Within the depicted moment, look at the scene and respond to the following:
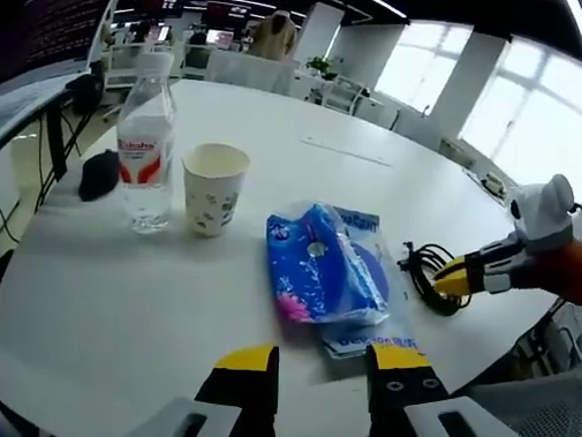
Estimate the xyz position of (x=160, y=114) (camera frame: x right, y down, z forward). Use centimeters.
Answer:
(-10.7, -8.5, 16.4)

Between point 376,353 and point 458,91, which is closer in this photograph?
point 376,353

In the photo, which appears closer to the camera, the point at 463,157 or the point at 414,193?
the point at 414,193

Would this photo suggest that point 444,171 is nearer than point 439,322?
No

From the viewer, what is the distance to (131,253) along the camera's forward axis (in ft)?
0.667

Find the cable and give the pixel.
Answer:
(425, 277)

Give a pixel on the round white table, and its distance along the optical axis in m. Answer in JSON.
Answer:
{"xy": [120, 300], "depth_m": 0.163}

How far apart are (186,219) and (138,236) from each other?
0.197 ft

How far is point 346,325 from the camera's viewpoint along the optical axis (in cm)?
18.9

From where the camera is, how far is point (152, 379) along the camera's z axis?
4.93 inches

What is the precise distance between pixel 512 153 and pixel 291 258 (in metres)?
2.909

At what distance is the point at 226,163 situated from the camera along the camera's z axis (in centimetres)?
25.3

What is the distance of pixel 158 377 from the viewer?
0.128 metres

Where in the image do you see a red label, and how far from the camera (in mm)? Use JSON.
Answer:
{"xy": [148, 153], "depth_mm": 172}

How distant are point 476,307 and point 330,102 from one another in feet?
11.409

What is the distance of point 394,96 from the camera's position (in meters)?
3.564

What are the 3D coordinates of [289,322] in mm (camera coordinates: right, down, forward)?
(-3, 90, 200)

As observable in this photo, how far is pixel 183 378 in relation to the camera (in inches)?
5.32

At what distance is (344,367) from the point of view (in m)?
0.175

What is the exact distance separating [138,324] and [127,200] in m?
0.113
